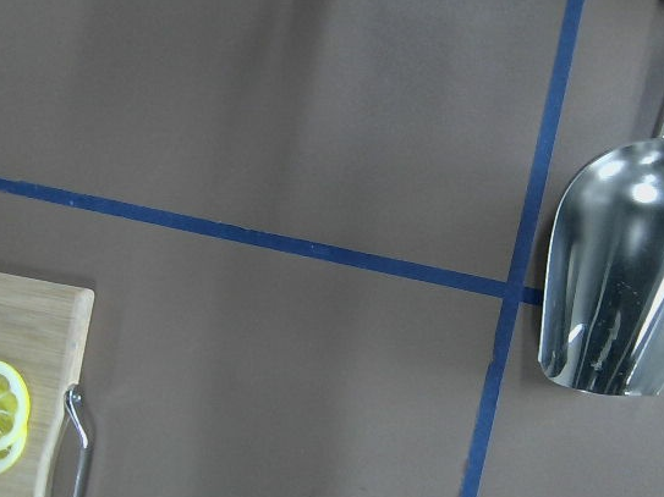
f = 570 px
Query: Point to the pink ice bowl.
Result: Not in this picture.
Query: Locate the metal scoop and estimate the distance from the camera (cm).
Result: <620, 274>, 32 centimetres
